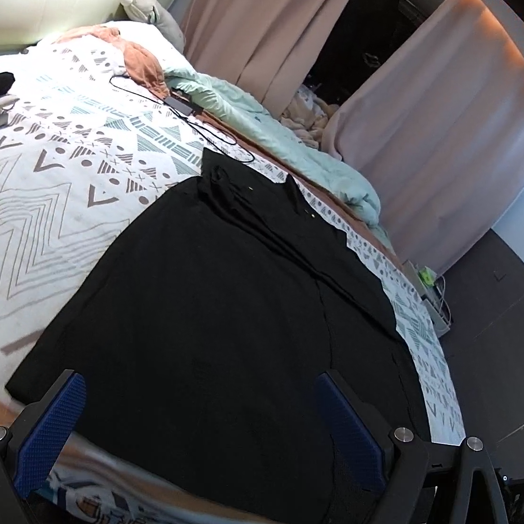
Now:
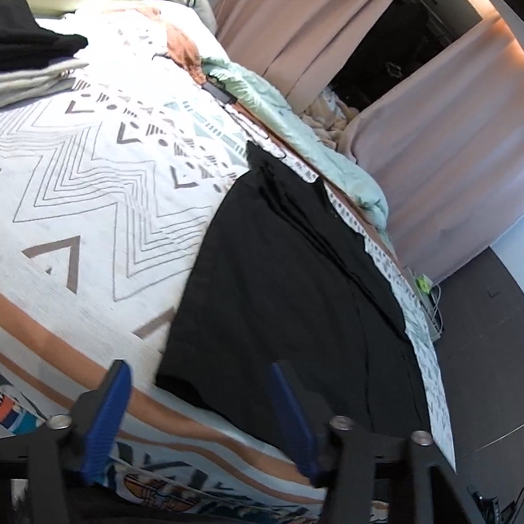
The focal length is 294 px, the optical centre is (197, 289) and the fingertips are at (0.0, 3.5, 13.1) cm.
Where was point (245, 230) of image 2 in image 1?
[163, 239]
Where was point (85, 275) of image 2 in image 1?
out of view
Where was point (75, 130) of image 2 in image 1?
out of view
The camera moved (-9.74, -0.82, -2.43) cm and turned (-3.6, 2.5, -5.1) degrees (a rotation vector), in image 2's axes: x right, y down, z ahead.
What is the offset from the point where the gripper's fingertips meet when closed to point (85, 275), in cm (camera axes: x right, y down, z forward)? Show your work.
Same point in image 1: out of view, so can't triangulate
Estimated depth ≈ 18.0 cm
Right of the camera ≈ -7.2 cm
Down from the camera ≈ -0.9 cm
From the fingertips = (right, down, depth) − fingertips = (-7.2, -0.9, 18.0) − (0.0, 3.5, 13.1) = (-7.2, -4.4, 4.9) cm
Between the fingers? no
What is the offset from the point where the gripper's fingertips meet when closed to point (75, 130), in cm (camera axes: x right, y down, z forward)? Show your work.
Same point in image 1: out of view, so can't triangulate
Estimated depth ≈ 25.6 cm
Right of the camera ≈ -12.8 cm
Down from the camera ≈ -16.7 cm
From the fingertips = (right, down, depth) − fingertips = (-12.8, -16.7, 25.6) − (0.0, 3.5, 13.1) = (-12.8, -20.2, 12.5) cm
Between the fingers? no
